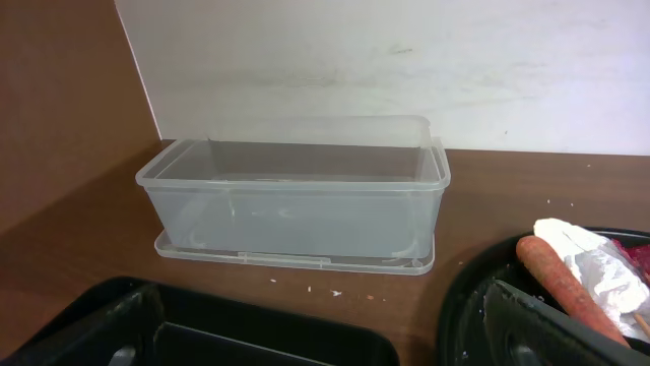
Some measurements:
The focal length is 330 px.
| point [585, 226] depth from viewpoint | 39 centimetres |
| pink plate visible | no |
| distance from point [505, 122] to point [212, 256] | 51 centimetres |
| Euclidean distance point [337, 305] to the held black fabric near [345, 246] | not visible |
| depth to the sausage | 28 centimetres |
